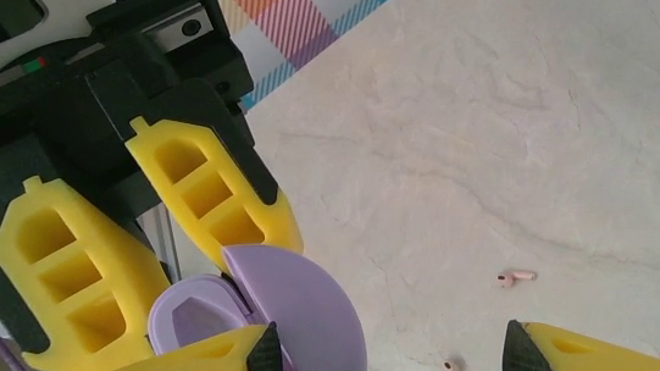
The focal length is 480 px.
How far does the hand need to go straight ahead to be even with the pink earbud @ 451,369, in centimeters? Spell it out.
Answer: Twenty-one centimetres.
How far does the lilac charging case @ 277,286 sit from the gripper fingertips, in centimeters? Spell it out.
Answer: Three centimetres.
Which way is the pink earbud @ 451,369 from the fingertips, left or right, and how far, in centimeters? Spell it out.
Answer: Right by five centimetres.
